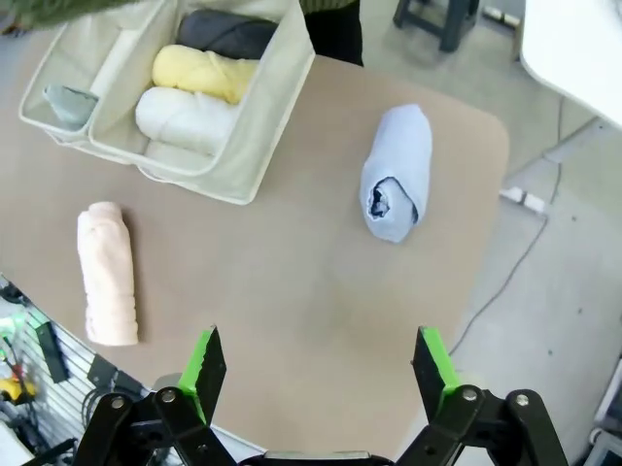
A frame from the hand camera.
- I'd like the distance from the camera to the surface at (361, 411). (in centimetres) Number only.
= 46
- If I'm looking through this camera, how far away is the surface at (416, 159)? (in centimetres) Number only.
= 40
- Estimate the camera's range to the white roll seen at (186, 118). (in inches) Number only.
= 17
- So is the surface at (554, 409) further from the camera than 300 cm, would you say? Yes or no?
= No.
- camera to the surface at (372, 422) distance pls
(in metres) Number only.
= 0.45
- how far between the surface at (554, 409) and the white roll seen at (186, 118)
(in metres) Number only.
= 1.77
